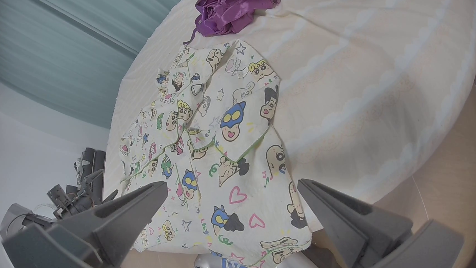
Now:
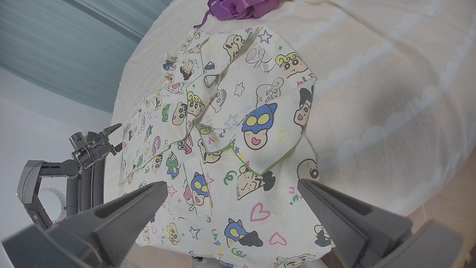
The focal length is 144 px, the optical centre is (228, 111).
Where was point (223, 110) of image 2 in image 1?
[208, 113]
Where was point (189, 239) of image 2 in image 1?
[182, 233]
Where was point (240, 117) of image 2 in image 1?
[220, 117]
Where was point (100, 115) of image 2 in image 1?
[96, 131]
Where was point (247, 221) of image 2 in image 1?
[227, 204]
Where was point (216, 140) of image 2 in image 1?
[202, 139]
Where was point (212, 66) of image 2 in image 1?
[198, 77]
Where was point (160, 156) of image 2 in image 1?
[155, 160]
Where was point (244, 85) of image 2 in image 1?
[224, 90]
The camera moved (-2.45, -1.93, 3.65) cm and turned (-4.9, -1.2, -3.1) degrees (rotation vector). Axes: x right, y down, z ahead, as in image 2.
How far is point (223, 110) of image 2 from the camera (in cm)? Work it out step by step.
In image 1: (208, 113)
Lens distortion: small
With the camera's turn undone = (208, 113) rotated by (4.9, 1.2, 3.1) degrees = (211, 100)
Shift in x = 211 − 223 = -12 px
Pixels from centre = 211 − 228 = -17 px
Depth = (focal length × move right − pixels from centre × move ahead) / shift = (144 × (-2.45) − (-17) × 3.65) / (-12) = (-352.8 − (-62.05)) / (-12) = -290.75 / (-12) = 24.2 cm
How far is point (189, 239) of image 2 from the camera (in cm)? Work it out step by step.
In image 1: (182, 233)
Lens distortion: too large to triangulate
Depth by eye ≈ 18.7 cm
